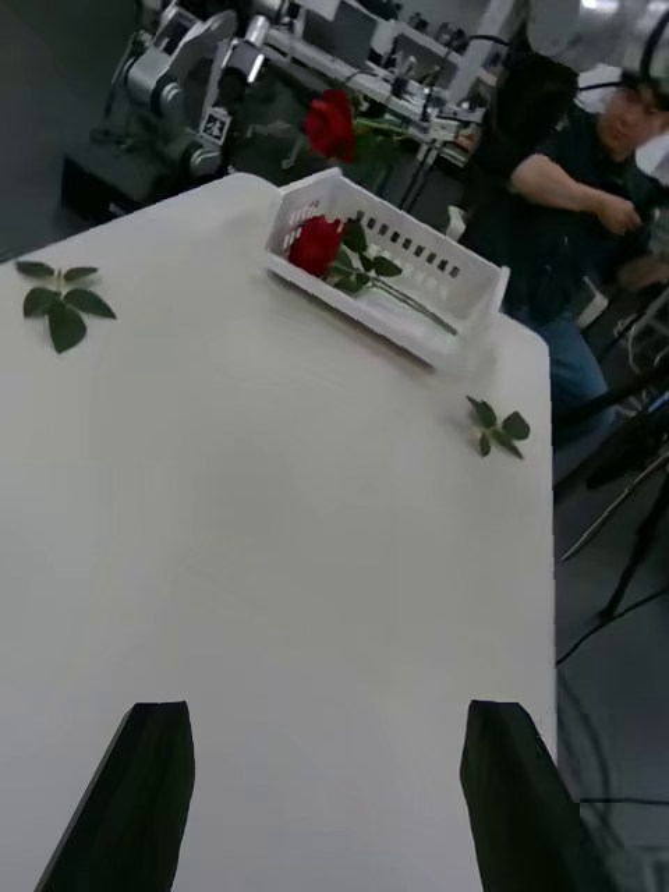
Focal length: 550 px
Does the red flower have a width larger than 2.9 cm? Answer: Yep.
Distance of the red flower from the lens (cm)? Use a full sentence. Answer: By my estimate, the red flower is 81.6 cm from the camera.
